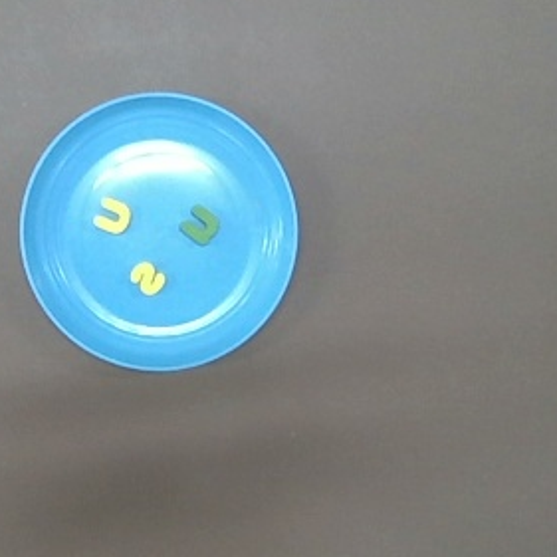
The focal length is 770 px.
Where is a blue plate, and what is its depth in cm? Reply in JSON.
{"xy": [159, 222], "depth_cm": 56.4}
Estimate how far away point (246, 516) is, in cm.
60.4
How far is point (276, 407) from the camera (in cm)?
59.2
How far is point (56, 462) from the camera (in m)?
0.595
